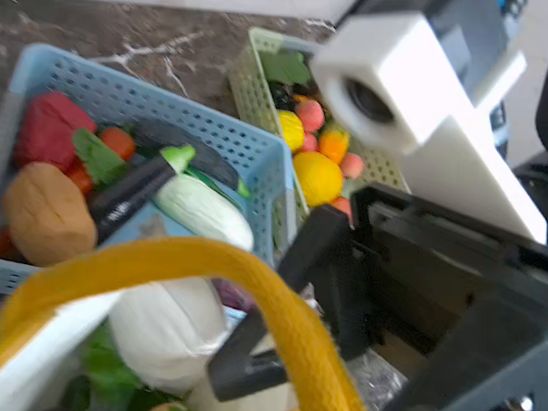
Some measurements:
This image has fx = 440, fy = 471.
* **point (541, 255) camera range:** 14.1 centimetres
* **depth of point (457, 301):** 15.2 centimetres
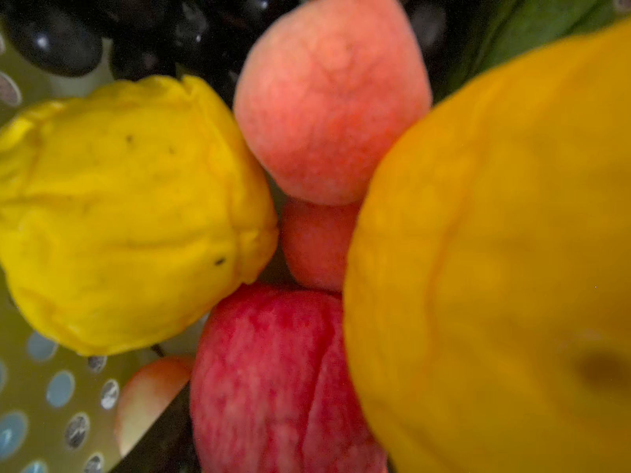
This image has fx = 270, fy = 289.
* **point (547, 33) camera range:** 7.5 centimetres
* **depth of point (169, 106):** 5.8 centimetres
